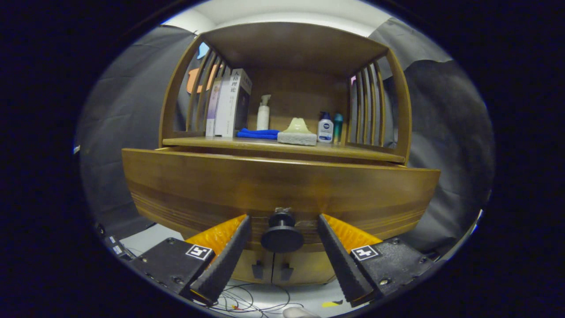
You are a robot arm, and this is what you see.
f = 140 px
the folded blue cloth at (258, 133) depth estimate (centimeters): 42.2
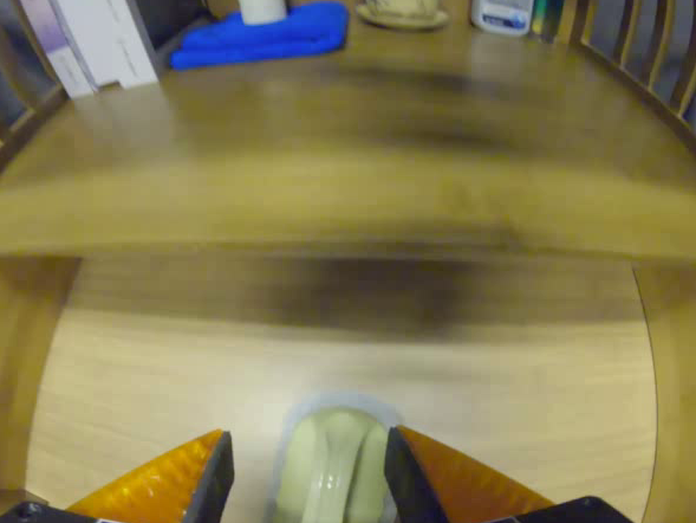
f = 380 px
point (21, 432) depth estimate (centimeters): 17.8
